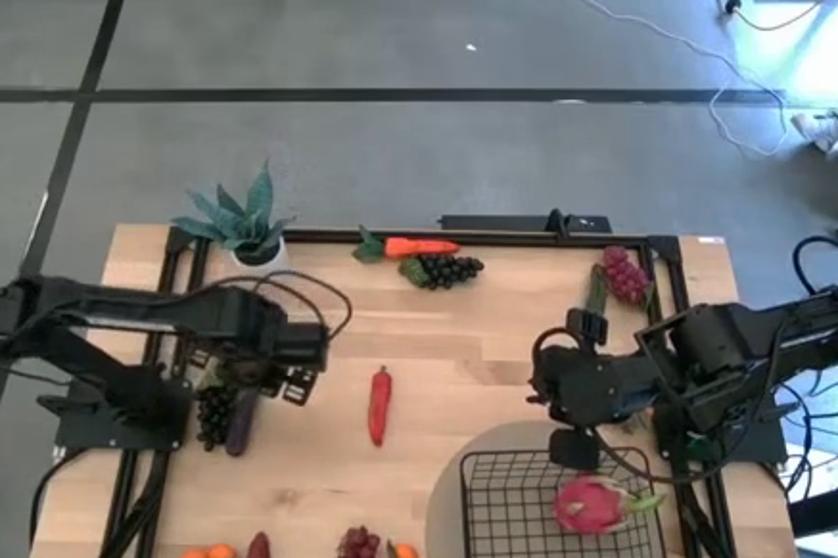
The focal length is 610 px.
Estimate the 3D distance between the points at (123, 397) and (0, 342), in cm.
23.6
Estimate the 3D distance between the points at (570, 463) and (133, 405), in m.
0.626
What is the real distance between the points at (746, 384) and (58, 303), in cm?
85.9
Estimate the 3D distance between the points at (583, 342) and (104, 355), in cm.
63.3
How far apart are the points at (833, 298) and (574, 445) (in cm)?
29.9
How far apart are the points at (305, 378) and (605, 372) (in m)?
0.442
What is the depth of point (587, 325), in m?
0.702
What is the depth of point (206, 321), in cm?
68.0
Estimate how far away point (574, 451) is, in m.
0.661
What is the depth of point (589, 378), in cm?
56.5
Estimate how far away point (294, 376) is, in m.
0.853
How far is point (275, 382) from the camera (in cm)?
86.0
